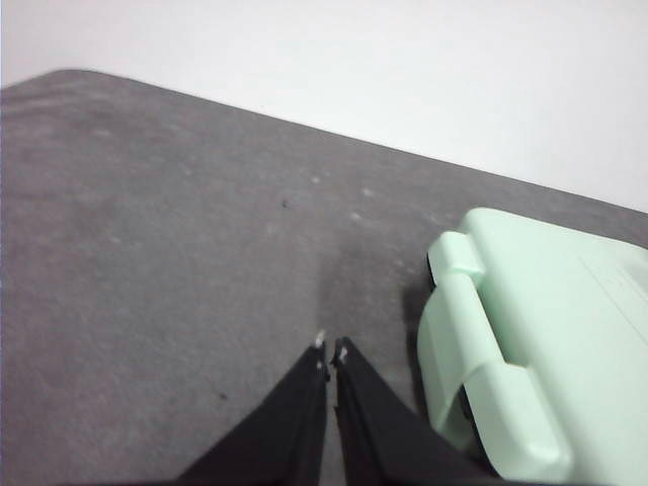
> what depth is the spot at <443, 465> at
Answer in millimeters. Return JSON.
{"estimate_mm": 68}
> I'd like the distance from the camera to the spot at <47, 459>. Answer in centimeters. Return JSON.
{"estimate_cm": 20.3}
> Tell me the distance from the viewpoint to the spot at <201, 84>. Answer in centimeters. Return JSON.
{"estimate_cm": 66.7}
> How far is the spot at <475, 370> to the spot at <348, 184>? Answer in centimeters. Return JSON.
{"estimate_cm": 35.6}
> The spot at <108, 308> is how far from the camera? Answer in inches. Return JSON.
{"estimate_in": 11.3}
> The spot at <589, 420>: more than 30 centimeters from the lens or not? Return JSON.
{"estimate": false}
